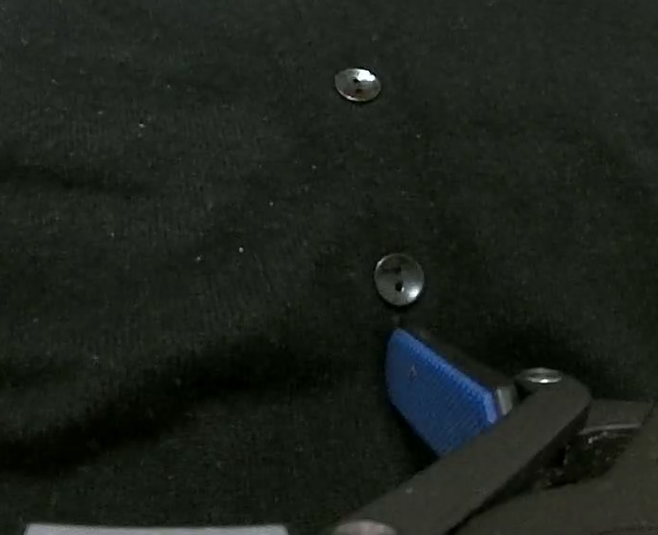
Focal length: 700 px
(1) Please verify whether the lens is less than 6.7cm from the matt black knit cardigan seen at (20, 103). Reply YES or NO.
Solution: NO
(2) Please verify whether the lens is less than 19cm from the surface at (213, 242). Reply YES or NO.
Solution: YES
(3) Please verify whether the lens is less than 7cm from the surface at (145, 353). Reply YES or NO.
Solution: NO
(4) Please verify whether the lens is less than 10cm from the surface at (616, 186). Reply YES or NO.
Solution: NO
